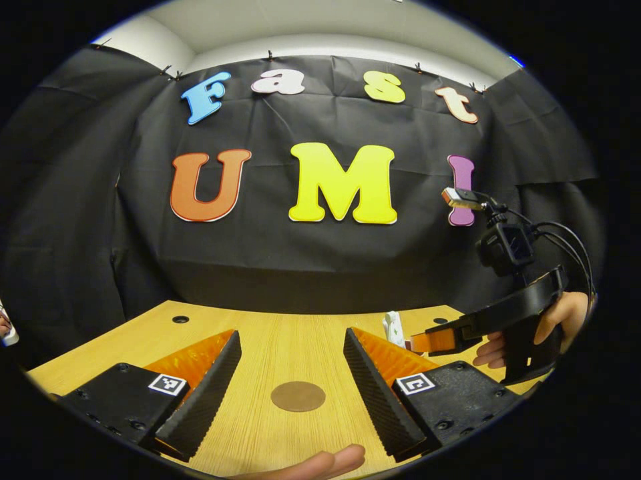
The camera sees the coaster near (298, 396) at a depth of 10.1in.
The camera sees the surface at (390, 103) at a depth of 26.2in.
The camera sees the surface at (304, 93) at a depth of 24.7in.
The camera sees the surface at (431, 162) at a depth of 25.9in.
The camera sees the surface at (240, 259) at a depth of 23.5in.
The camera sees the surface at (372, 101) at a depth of 26.0in.
